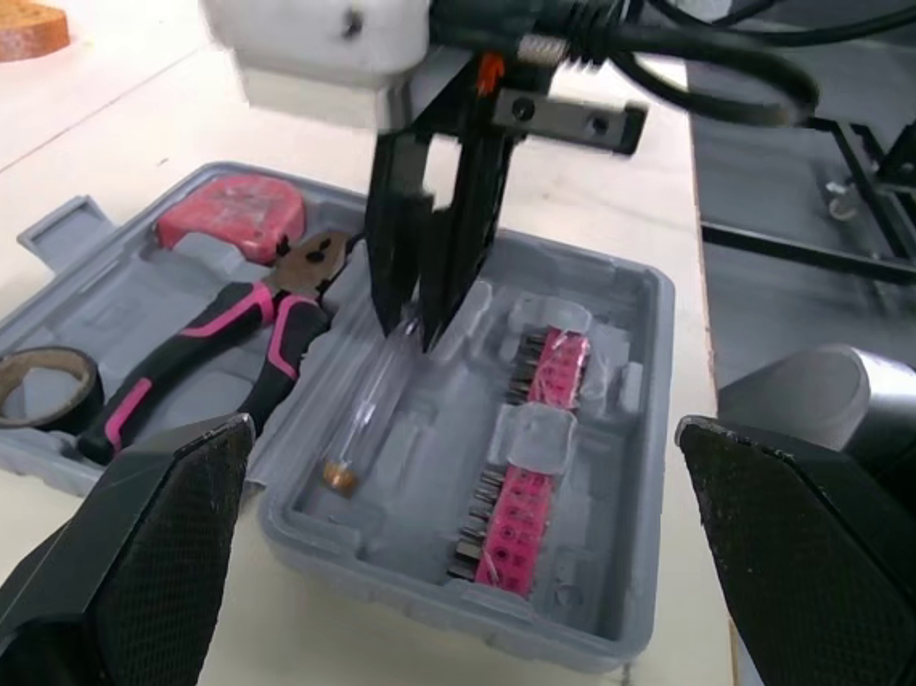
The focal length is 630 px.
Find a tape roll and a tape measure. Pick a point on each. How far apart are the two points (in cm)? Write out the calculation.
Tape roll: at (37, 387), depth ≈ 22.6 cm
Tape measure: at (230, 214), depth ≈ 30.0 cm
Difference in the image plane ≈ 9.6 cm
Depth difference = 30.0 - 22.6 = 7.4 cm
Distance = √(difference in the image plane² + depth difference²) = √(9.6² + 7.4²) = 12.1 cm
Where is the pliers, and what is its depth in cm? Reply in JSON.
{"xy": [220, 347], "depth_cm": 24.8}
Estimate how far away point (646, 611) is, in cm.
17.9
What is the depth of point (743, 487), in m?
0.086
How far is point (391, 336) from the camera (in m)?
0.253
